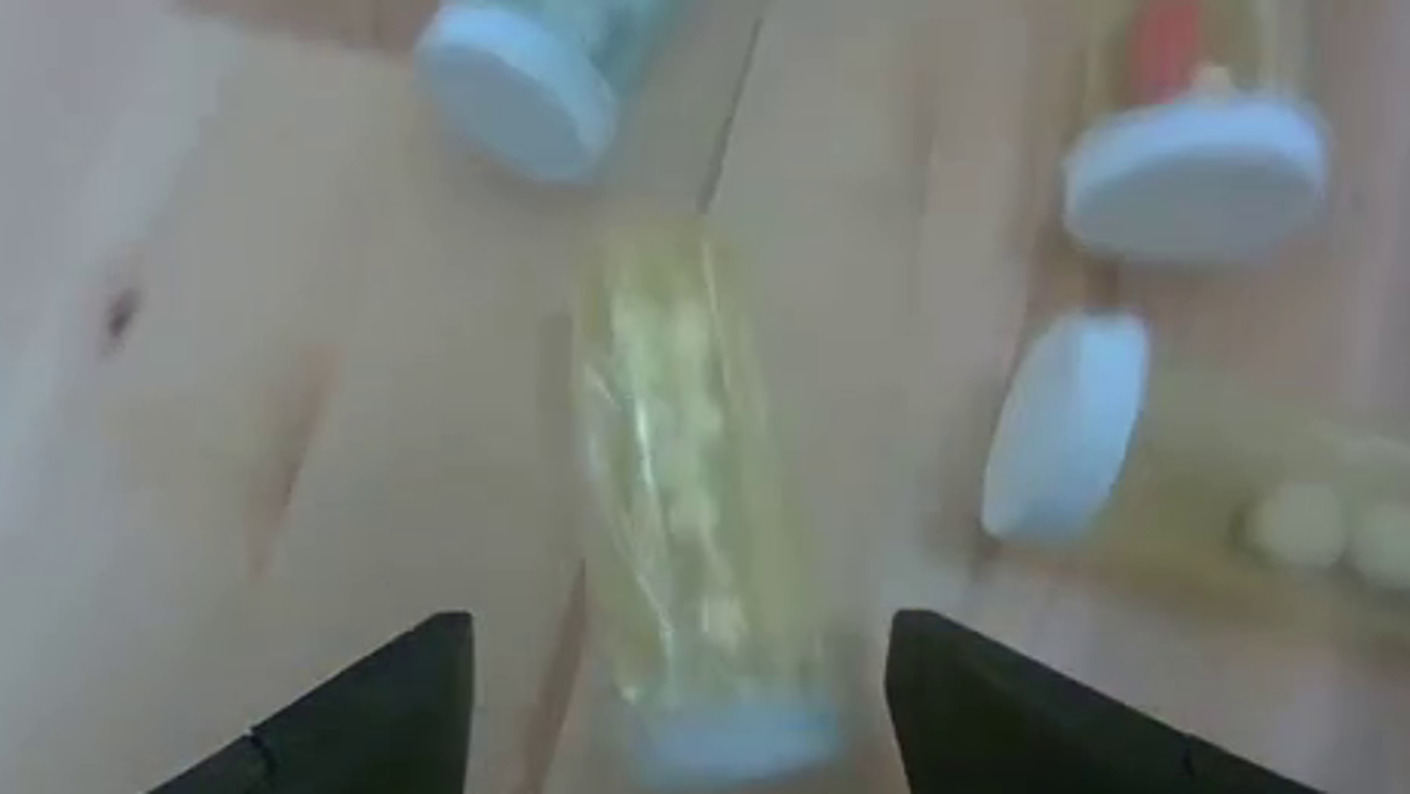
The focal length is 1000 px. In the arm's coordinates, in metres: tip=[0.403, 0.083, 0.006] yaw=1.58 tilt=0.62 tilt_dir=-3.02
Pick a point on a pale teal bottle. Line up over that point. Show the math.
Pale teal bottle: pixel (534, 47)
Going straight down, the gripper lands at: (683, 656)
Error right in the picture ~ -0.016 m
Error up in the picture ~ 0.068 m
Picture right, in the arm's axes = (cos(yaw), sin(yaw)) = (cos(1.58), sin(1.58)) = (-0.009, 1.000)
Picture up, in the arm's axes = (-sin(yaw), cos(yaw)) = (-1.000, -0.009)
Move = error right * picture right + error up * picture up = -0.016 * (-0.009, 1.000) + 0.068 * (-1.000, -0.009) = (-0.068, -0.017) m
New position = tip + move = (0.403, 0.083) + (-0.068, -0.017) = (0.335, 0.066) m
Distance to move = sqrt((-0.068)**2 + (-0.017)**2) = 0.070 m
Lined up already (within 0.02 m)? 0.070 >= 0.02, so no
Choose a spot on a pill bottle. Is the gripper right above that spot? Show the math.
Pill bottle: pixel (1255, 504)
Going straight down, the gripper lands at: (683, 656)
Error right in the picture ~ 0.071 m
Error up in the picture ~ 0.018 m
Picture right, in the arm's axes = (cos(yaw), sin(yaw)) = (cos(1.58), sin(1.58)) = (-0.009, 1.000)
Picture up, in the arm's axes = (-sin(yaw), cos(yaw)) = (-1.000, -0.009)
Move = error right * picture right + error up * picture up = 0.071 * (-0.009, 1.000) + 0.018 * (-1.000, -0.009) = (-0.019, 0.071) m
New position = tip + move = (0.403, 0.083) + (-0.019, 0.071) = (0.384, 0.154) m
Distance to move = sqrt((-0.019)**2 + 0.071**2) = 0.073 m
Lined up (within 0.02 m)? 0.073 >= 0.02, so no
